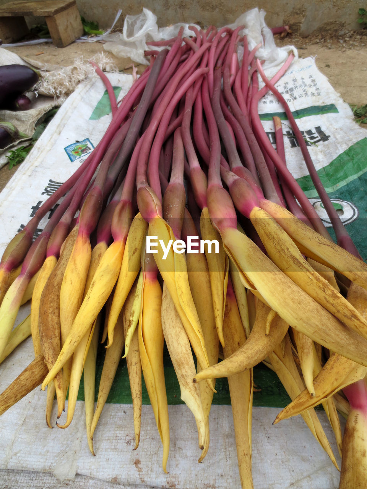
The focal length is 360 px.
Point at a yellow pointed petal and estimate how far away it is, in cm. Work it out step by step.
Position in the image: (207, 327)
Opposite edges: (199, 253), (202, 459)
Apparent span = √((202 - 199)² + (459 - 253)²) = 206 px
Physical span ≈ 24.3 cm
Depth = focal length × physical span / apparent span = 360 × 24.3 / 206 = 42.5 cm
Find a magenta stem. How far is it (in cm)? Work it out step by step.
Position in the image: (107, 87)
Opposite edges: (90, 59), (116, 111)
Apparent span = √((116 - 90)² + (111 - 59)²) = 58 px
Physical span ≈ 13.3 cm
Depth = focal length × physical span / apparent span = 360 × 13.3 / 58 = 82.6 cm
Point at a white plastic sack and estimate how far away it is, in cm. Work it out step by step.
Position in the image: (151, 31)
Opposite edges: (103, 36), (295, 49)
Apparent span = √((295 - 103)² + (49 - 36)²) = 192 px
Physical span ≈ 52.2 cm
Depth = focal length × physical span / apparent span = 360 × 52.2 / 192 = 97.9 cm
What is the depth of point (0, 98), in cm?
84.3
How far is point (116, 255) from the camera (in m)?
0.449
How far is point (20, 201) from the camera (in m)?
0.649
